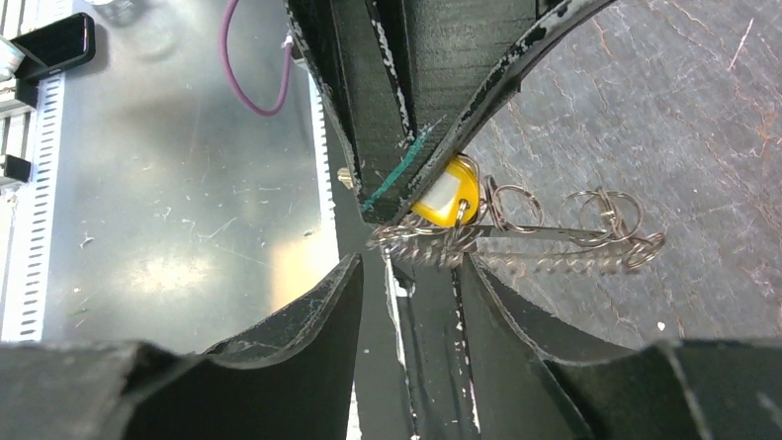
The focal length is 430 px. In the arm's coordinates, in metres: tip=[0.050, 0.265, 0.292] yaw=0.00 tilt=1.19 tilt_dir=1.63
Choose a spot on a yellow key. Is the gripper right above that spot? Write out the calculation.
Yellow key: pixel (455, 187)
Going straight down, the gripper lands at: (458, 315)
Error right in the image ≈ 0.017 m
Error up in the image ≈ 0.018 m
Image right, in the arm's axes = (cos(yaw), sin(yaw)) = (cos(0.00), sin(0.00)) = (1.000, 0.000)
Image up, in the arm's axes = (-sin(yaw), cos(yaw)) = (0.000, 1.000)
Move = error right × image right + error up × image up = 0.017 × (1.000, 0.000) + 0.018 × (0.000, 1.000) = (0.017, 0.018) m
Goal = tip + move = (0.050, 0.265) + (0.017, 0.018) = (0.067, 0.283) m
Length of the move = √(0.017² + 0.018²) = 0.025 m
Lined up (within 0.02 m)? 0.025 ≥ 0.02, so no
